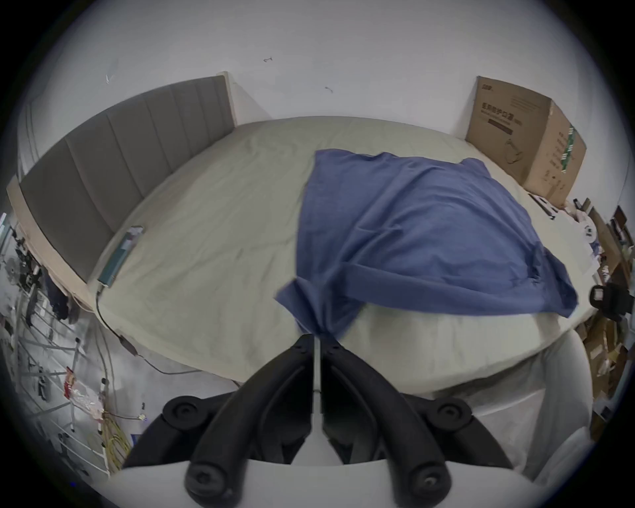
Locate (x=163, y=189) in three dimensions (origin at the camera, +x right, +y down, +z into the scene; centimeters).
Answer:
(-48.7, -20.8, 43.8)

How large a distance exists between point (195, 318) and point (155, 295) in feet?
0.31

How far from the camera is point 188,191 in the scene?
0.40 meters

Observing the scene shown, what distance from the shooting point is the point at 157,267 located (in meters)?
0.24

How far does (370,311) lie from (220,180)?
446 millimetres

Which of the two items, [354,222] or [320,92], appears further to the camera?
[320,92]

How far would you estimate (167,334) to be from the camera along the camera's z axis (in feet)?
0.57

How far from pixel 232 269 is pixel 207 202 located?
0.689 feet

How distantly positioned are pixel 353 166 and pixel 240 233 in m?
0.28

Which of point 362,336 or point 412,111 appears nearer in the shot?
point 362,336

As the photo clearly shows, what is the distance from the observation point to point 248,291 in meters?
0.21

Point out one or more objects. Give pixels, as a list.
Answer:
- grey padded headboard (113, 162)

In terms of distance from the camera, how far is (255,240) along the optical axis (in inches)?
10.52

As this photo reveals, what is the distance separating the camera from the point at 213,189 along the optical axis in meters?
0.38

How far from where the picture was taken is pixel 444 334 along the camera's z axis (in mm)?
168

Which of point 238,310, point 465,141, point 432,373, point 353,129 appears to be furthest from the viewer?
point 465,141

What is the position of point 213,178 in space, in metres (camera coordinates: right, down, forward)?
(-0.275, -0.202, 0.422)

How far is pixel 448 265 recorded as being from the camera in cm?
21.0
